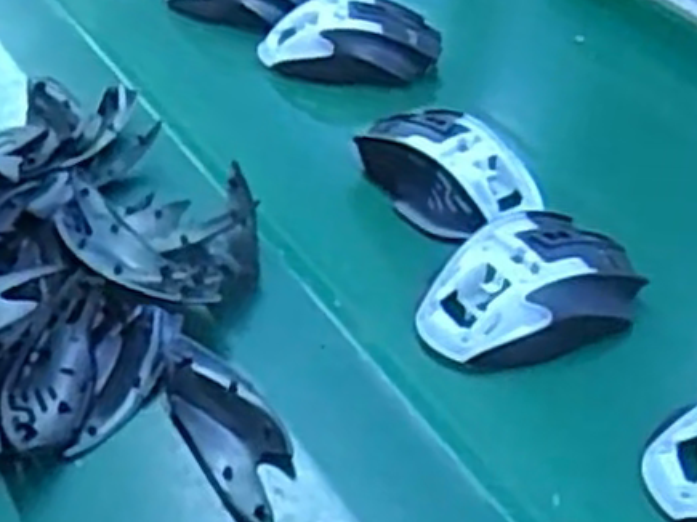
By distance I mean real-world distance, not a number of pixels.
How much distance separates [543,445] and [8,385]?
0.225m

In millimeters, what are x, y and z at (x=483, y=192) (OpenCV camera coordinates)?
(71, -36, 575)

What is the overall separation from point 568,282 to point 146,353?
191mm

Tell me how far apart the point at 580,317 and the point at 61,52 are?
40.0 centimetres

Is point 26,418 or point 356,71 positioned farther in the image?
point 356,71

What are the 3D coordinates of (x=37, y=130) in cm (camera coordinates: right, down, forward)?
(-17.1, -7.2, 61.9)

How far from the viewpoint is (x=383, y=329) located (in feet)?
1.683

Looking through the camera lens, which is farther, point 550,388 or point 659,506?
point 550,388

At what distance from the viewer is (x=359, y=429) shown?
465mm

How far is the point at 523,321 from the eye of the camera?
0.495m

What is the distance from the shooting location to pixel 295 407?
18.53 inches

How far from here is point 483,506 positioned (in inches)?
17.13

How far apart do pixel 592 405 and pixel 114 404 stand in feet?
0.674

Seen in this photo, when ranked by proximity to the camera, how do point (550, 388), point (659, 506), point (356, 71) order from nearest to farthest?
point (659, 506)
point (550, 388)
point (356, 71)

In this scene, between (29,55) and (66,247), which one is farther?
(29,55)

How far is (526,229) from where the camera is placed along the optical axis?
525 millimetres

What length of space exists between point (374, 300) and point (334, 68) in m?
0.222

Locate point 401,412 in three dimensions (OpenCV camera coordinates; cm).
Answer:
(2.3, 6.5, 47.4)

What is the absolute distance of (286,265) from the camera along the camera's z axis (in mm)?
549

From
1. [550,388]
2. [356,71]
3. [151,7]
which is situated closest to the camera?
[550,388]

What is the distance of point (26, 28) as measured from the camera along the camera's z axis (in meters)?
0.753

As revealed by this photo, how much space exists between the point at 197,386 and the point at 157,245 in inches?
3.91

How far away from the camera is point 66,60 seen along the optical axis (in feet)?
2.336
